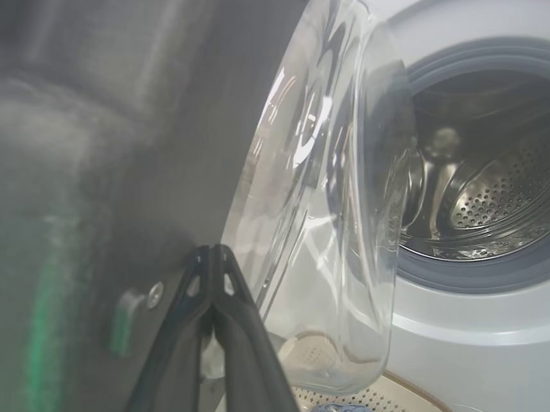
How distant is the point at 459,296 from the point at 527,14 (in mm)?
361

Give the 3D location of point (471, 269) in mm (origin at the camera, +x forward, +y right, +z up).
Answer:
(490, 270, -88)

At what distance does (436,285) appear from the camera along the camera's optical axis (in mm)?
510

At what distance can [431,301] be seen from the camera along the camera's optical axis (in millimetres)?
521

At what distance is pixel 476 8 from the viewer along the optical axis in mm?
351

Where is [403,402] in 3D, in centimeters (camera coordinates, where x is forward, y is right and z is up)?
(55.2, 20.3, -31.6)

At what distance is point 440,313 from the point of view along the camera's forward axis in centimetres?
52.3

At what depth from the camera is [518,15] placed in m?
0.344

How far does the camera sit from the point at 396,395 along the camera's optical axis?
0.553 meters

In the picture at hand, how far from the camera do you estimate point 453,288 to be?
50.3 centimetres

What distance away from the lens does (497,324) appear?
0.499 metres

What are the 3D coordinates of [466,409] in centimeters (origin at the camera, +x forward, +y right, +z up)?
(55.3, 29.9, -32.3)

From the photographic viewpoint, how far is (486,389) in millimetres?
527
